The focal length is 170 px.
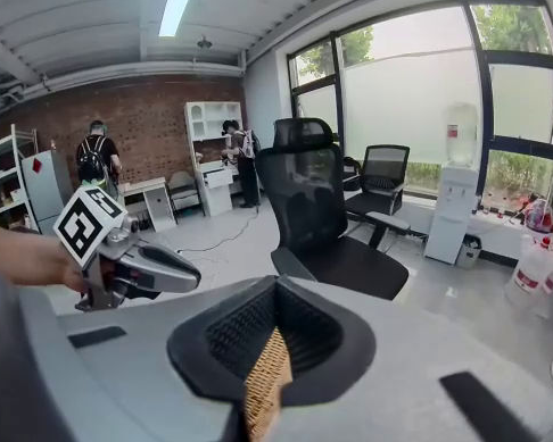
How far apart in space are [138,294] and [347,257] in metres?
0.884

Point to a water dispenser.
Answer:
[456, 191]

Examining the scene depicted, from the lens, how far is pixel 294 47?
73.05 inches

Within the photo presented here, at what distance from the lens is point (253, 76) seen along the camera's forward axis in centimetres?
259.0

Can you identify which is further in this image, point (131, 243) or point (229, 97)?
point (229, 97)

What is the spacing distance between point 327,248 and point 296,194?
37.2cm

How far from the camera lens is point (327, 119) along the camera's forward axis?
2.236m

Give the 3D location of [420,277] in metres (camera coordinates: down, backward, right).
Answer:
(0.511, -1.168, 1.173)

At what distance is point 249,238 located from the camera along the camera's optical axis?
6.900 feet

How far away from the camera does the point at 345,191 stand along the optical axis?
213.3 centimetres

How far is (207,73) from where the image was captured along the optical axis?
235.2 centimetres

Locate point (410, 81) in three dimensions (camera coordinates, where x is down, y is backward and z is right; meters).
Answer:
(-1.475, -1.205, 1.500)

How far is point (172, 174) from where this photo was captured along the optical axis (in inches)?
108.82

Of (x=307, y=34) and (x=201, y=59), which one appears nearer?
(x=307, y=34)

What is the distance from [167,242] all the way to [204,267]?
89.6cm

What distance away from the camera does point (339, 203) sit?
0.954 metres

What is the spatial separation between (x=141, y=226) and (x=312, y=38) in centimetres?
408.6

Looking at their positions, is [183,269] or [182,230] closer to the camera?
[183,269]

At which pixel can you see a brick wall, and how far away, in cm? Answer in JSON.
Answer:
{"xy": [143, 117], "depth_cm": 212.5}
